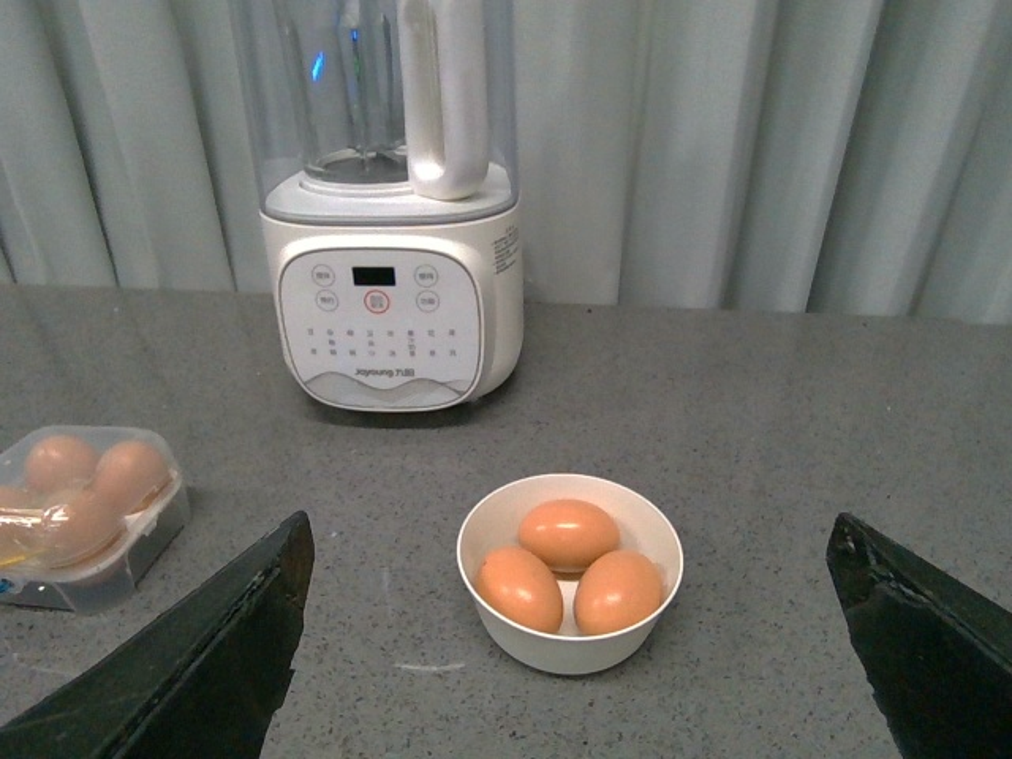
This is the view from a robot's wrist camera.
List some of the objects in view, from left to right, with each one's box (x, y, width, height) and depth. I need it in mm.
1. clear plastic egg container: [0, 425, 190, 189], 352 mm
2. white curtain: [0, 0, 1012, 323], 668 mm
3. brown egg: [0, 485, 33, 29], 363 mm
4. brown egg: [24, 435, 76, 58], 387 mm
5. brown egg: [32, 489, 93, 77], 346 mm
6. brown egg: [92, 440, 79, 74], 384 mm
7. white blender: [232, 0, 291, 411], 456 mm
8. white bowl: [457, 474, 226, 201], 365 mm
9. brown egg: [474, 546, 89, 86], 322 mm
10. brown egg: [519, 498, 101, 74], 352 mm
11. brown egg: [574, 550, 90, 86], 313 mm

